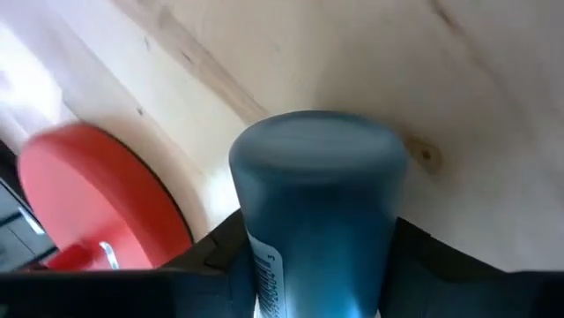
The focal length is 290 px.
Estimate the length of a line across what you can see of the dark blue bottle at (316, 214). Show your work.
Physical size ≈ 3.8 cm
Endpoints: (243, 214), (394, 214)
Size in pixels = 394 - 243 = 151 px
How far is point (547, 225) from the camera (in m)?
0.08
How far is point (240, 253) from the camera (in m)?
0.07
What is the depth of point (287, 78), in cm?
10.0
